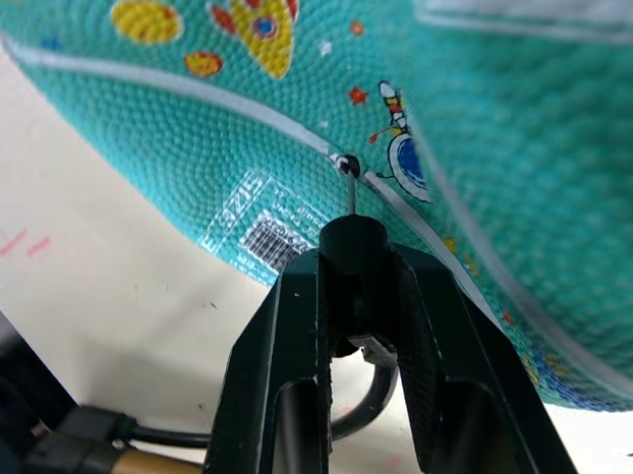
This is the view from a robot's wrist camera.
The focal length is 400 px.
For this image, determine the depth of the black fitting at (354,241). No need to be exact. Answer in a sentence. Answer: I'd say 4in.
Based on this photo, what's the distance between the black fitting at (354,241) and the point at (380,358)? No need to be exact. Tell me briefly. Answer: Around 1in.
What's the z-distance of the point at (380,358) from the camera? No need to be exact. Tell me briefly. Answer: Depth: 4in.
